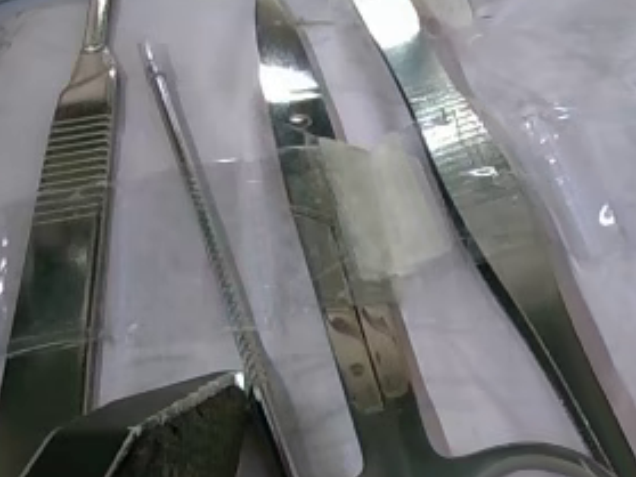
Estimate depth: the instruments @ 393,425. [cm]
10.0 centimetres.
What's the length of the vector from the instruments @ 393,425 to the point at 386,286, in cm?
2.1 centimetres.
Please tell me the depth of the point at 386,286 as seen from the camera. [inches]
4.5 inches.
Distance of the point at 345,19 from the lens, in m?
0.162 metres.
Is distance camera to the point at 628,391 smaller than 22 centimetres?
Yes.
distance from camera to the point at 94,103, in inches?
5.7 inches.
